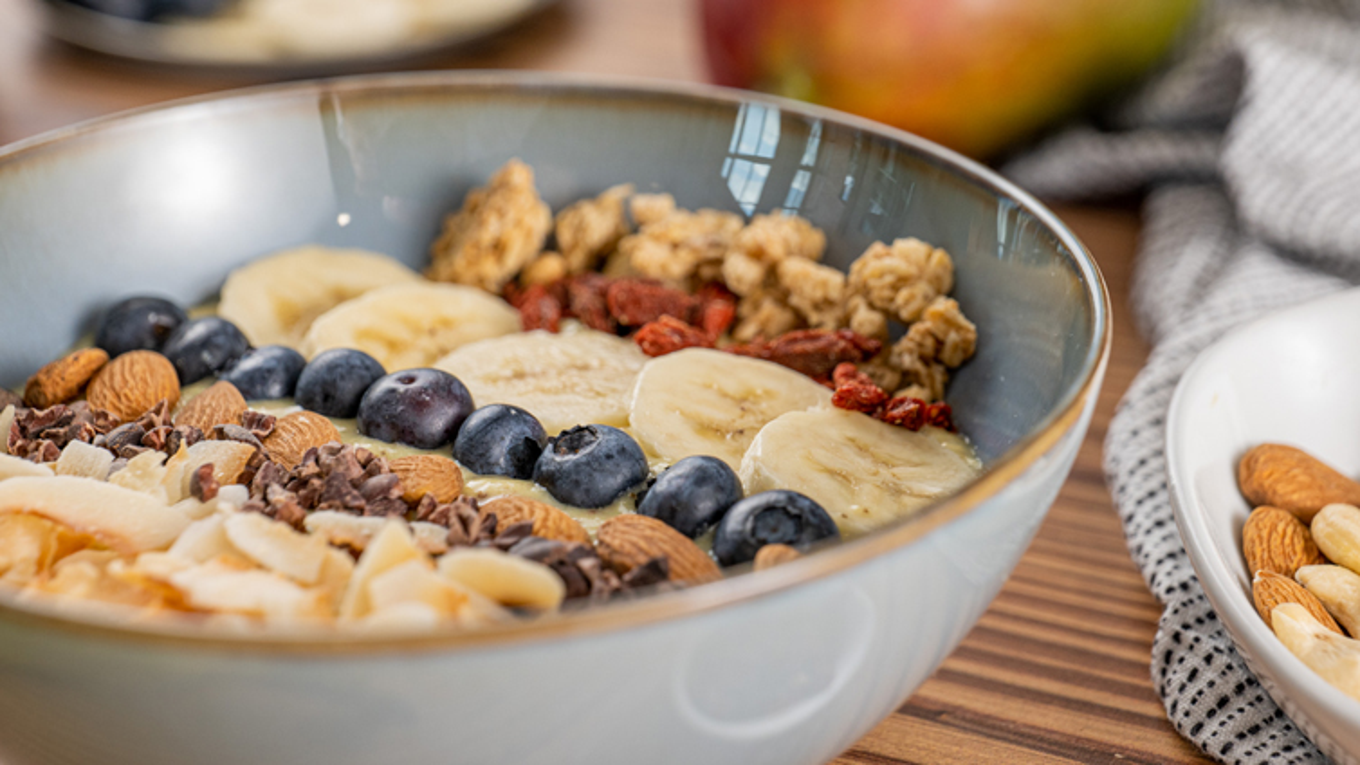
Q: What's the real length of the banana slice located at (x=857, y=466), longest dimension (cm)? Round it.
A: 3 centimeters.
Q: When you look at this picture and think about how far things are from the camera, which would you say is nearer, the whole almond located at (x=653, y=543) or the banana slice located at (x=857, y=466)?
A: It's the whole almond.
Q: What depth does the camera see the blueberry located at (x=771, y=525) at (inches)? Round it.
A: Looks like 8 inches.
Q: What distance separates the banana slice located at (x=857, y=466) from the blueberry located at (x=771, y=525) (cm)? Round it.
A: It's about 3 centimeters.
